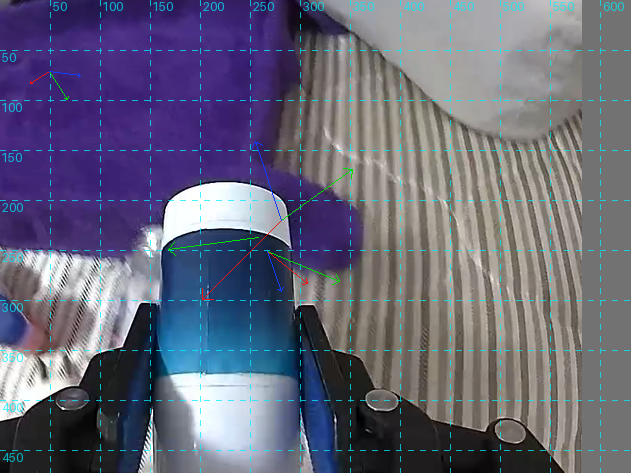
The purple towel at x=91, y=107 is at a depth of 25.5 centimetres.
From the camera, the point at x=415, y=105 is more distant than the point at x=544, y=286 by 6.2 centimetres.
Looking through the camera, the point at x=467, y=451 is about 7.2 centimetres away.
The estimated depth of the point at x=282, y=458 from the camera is 8.6 centimetres.
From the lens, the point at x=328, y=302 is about 18.8 centimetres away.
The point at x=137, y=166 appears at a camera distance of 22.7 centimetres.
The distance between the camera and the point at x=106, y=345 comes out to 18.1 centimetres.
